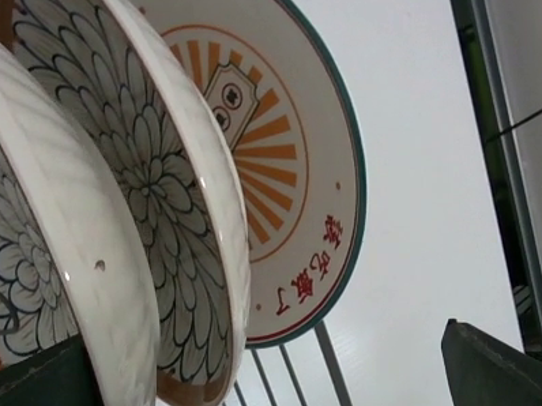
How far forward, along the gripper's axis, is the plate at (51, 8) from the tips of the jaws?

146 mm

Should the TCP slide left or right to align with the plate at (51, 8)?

left

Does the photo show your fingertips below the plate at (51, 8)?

yes

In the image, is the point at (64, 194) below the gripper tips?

no

